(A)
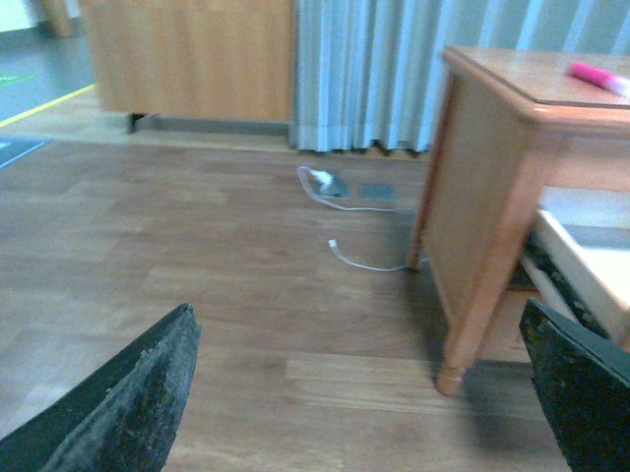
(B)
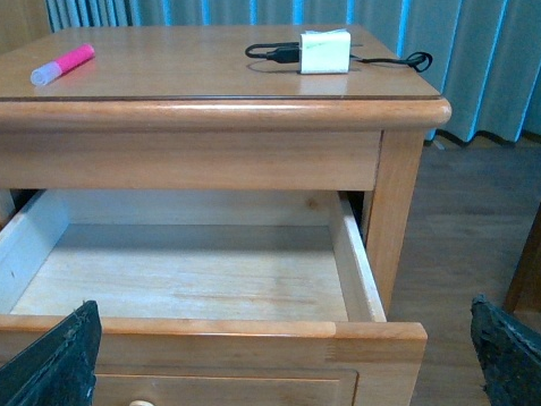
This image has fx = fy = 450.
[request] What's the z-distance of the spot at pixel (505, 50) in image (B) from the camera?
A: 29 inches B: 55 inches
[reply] B
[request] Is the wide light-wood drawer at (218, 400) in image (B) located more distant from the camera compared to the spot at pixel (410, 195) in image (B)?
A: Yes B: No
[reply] B
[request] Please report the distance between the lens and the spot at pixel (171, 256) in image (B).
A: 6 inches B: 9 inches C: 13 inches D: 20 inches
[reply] D
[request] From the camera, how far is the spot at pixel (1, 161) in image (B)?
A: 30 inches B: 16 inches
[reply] B
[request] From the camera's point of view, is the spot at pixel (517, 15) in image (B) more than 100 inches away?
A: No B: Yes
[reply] A
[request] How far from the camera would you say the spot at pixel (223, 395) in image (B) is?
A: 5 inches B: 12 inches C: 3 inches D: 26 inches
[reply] B
